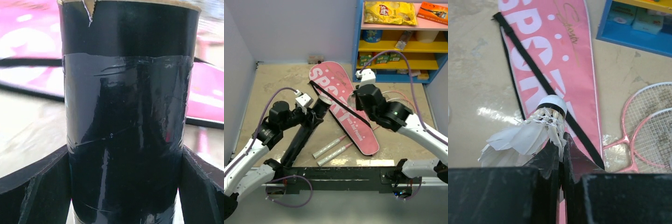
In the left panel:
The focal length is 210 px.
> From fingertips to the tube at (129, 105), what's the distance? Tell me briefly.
roughly 2.7 inches
